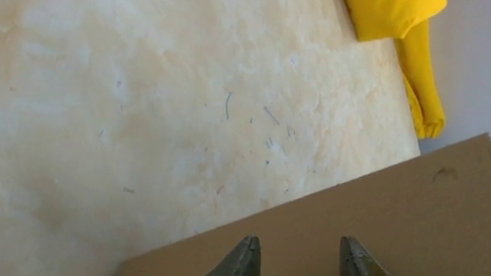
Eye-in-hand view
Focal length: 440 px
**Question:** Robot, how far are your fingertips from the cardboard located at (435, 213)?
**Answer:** about 5cm

